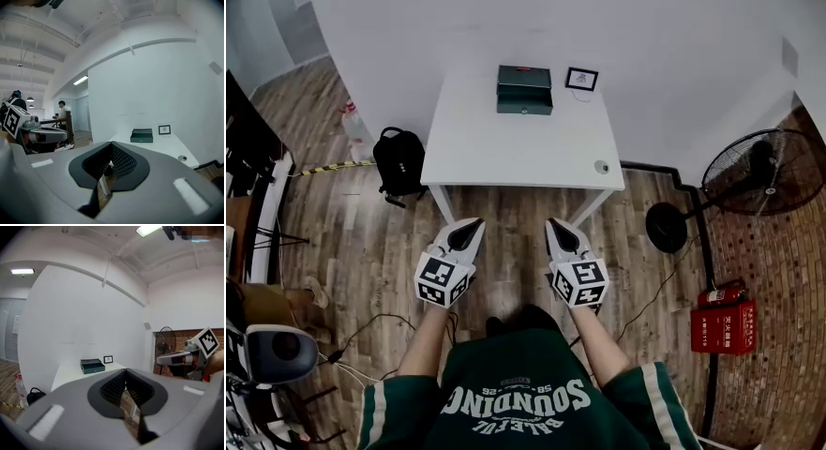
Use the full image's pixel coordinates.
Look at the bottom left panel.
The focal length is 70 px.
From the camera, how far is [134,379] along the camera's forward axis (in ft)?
0.260

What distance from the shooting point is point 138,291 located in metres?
1.428

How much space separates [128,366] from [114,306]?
3.872 ft

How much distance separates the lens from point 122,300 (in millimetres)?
1197

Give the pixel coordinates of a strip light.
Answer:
(22,271)

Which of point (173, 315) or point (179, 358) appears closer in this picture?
point (179, 358)

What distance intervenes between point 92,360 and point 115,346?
0.414m

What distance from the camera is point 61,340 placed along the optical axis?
702 mm

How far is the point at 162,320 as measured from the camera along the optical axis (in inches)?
50.92

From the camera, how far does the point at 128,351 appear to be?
1.251 meters

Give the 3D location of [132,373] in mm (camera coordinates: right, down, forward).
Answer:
(29, 52, 86)

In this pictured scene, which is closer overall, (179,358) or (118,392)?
(118,392)

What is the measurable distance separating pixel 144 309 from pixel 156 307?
332 millimetres

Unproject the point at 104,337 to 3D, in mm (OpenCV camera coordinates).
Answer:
(-109, -3, 994)

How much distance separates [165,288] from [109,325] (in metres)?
1.914

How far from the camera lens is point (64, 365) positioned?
2.303 ft

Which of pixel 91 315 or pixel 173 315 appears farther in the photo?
pixel 173 315

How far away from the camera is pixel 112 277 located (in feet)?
3.303
